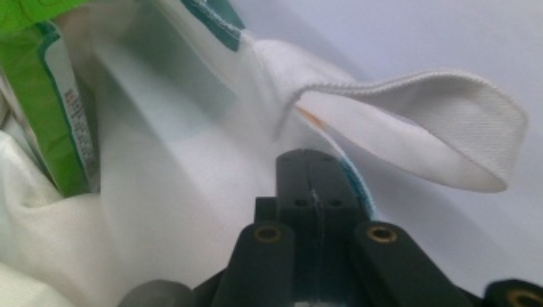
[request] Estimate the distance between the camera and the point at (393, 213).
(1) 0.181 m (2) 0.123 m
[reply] (1)
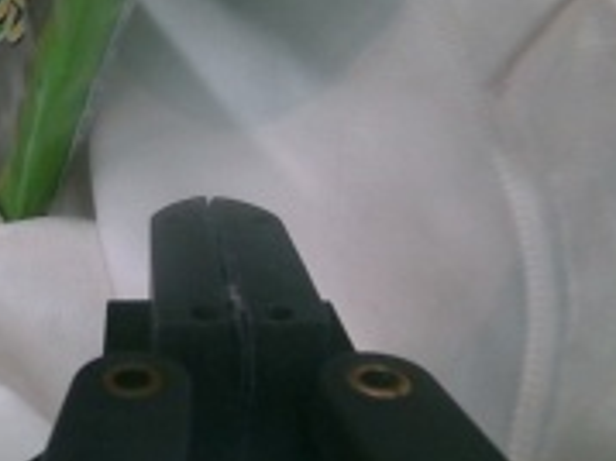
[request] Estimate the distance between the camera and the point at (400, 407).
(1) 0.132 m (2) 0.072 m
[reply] (2)
